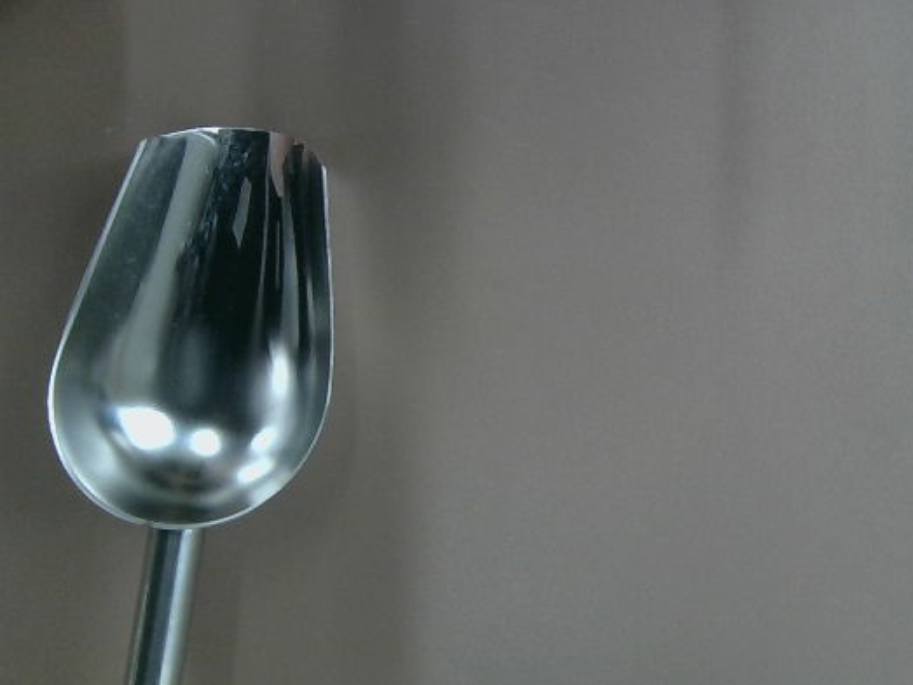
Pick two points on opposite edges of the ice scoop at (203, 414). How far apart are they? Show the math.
True size: about 9.6 cm
Edge pixels: (55, 359), (308, 454)
Apparent size = sqrt((308 - 55)^2 + (454 - 359)^2) = 270 px
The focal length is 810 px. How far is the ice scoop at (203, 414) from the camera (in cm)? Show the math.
Depth = focal length * true size / apparent size = 810 * 9.6 / 270 = 28.8 cm
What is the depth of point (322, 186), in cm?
31.3
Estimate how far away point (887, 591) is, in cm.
33.9
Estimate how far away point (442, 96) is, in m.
0.325
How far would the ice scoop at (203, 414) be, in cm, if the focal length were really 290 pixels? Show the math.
Depth = focal length * true size / apparent size = 290 * 9.6 / 270 = 10.3 cm
